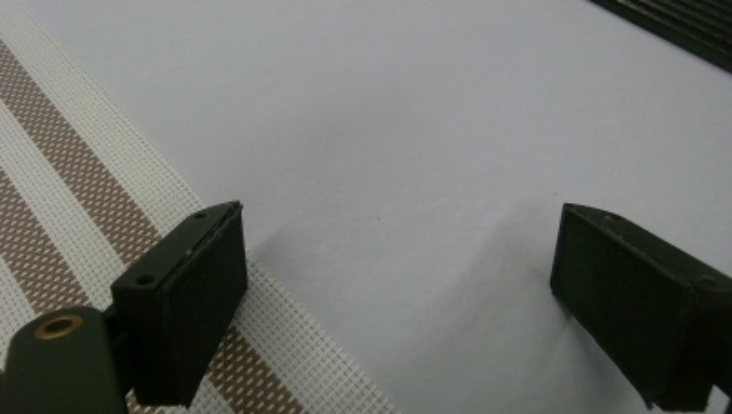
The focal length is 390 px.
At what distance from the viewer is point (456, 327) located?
95 millimetres

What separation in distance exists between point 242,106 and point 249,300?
0.215 feet

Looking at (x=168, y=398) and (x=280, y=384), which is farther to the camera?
(x=280, y=384)

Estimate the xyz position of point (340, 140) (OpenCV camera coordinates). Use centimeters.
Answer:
(-0.8, -2.1, 12.2)

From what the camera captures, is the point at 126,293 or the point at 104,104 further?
the point at 104,104

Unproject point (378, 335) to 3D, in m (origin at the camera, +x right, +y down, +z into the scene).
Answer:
(0.003, 0.031, 0.095)

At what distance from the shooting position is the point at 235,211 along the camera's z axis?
0.284 ft

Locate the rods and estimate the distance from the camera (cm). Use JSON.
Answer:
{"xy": [671, 20], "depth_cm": 14.2}

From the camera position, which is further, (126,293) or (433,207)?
(433,207)

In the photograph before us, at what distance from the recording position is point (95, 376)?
4.9cm

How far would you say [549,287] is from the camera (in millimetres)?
99

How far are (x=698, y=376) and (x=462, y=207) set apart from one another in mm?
61

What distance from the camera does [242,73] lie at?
136 mm

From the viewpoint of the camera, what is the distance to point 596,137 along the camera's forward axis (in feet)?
0.396

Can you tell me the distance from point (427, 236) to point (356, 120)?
4.5 centimetres

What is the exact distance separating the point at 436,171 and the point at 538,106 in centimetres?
4.3

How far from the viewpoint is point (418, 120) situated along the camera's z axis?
125 millimetres

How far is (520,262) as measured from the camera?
0.102m
